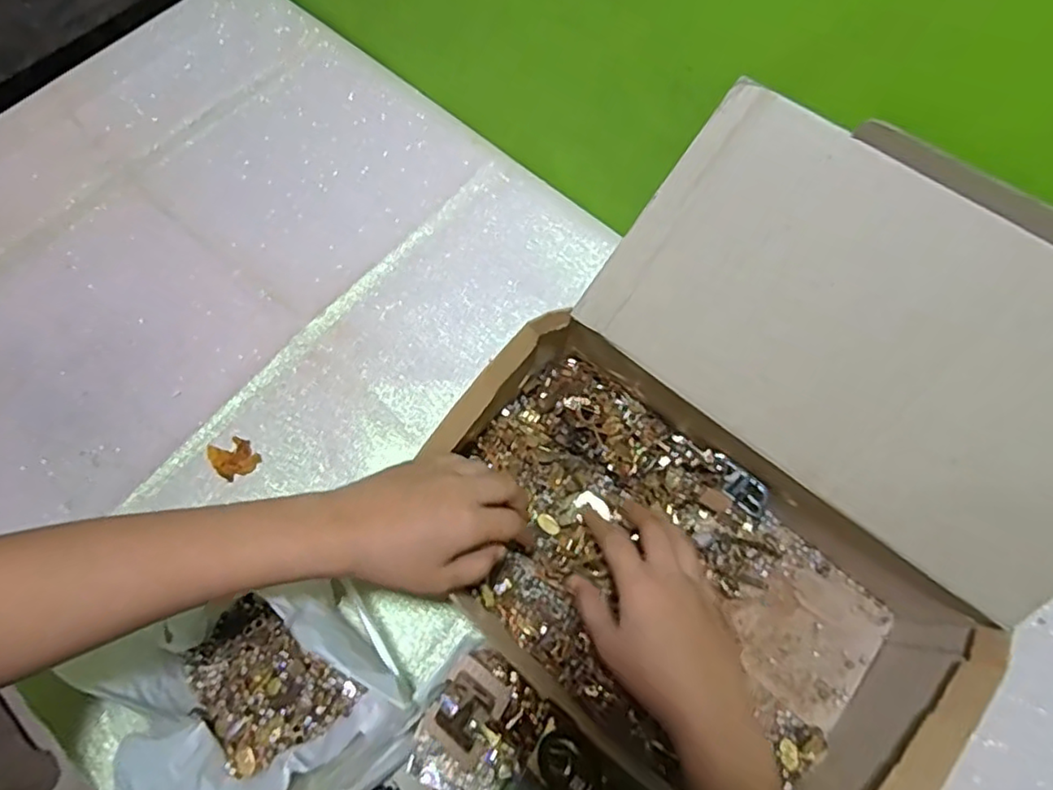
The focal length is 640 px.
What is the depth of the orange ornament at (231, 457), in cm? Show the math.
Edges: (210, 465), (252, 446)
True size ≈ 3.8 cm
Size in pixels = sqrt((252 - 210)^2 + (465 - 446)^2) = 46 px
Distance = focal length * true size / size in pixels = 640 * 3.8 / 46 = 52.9 cm
